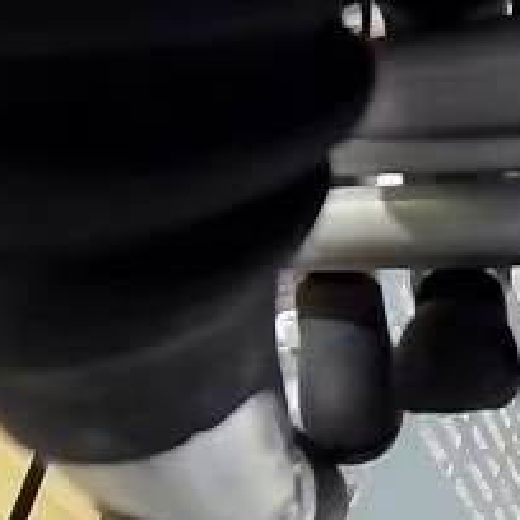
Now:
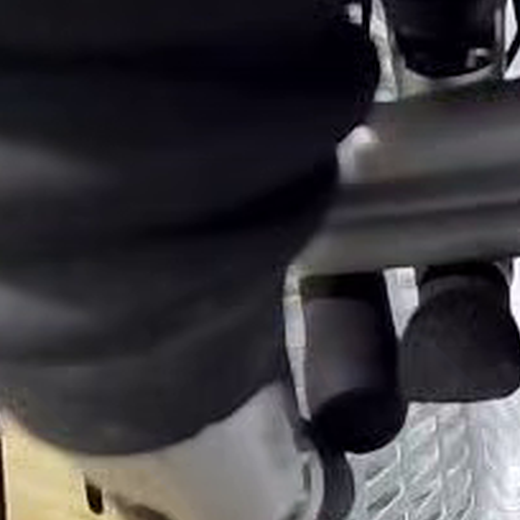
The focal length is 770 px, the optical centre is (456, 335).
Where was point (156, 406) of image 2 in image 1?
on the gripper
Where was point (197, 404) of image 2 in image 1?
on the gripper
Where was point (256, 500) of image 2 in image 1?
on the gripper
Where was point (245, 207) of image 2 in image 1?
on the gripper
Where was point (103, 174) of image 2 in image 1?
on the gripper
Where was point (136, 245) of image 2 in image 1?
on the gripper
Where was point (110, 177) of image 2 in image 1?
on the gripper
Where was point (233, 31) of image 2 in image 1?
on the gripper
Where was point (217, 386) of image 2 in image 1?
on the gripper
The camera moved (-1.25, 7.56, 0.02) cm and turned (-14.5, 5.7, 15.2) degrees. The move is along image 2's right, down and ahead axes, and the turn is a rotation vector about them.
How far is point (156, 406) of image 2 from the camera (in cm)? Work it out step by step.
Match in image 1: it moves with the camera, so can't triangulate
Depth by eye ≈ 6.8 cm
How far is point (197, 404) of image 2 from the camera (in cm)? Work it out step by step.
Match in image 1: it moves with the camera, so can't triangulate
Depth by eye ≈ 7.1 cm
